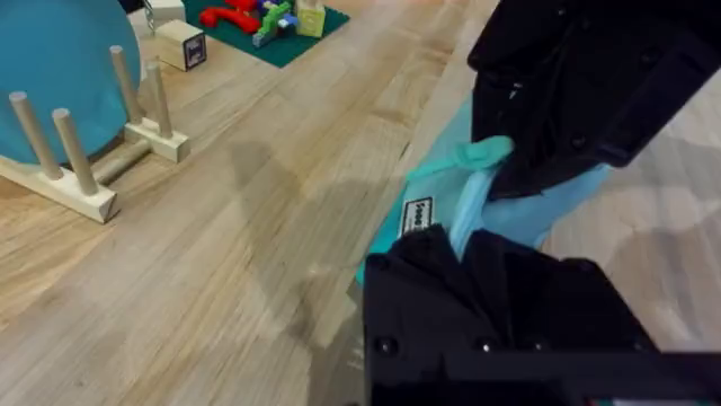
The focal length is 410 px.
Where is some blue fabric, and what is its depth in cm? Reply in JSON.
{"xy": [423, 214], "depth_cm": 22.1}
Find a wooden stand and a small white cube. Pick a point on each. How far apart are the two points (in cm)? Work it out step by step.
Wooden stand: pixel (76, 150), depth ≈ 22.0 cm
Small white cube: pixel (181, 46), depth ≈ 35.5 cm
Offset across the image ≈ 10.8 cm
Depth offset = 35.5 - 22.0 = 13.5 cm
Total distance = √(offset across the image² + depth offset²) = √(10.8² + 13.5²) = 17.3 cm
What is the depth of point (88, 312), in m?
0.215
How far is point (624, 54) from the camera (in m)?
0.146
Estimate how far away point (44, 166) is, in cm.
23.9
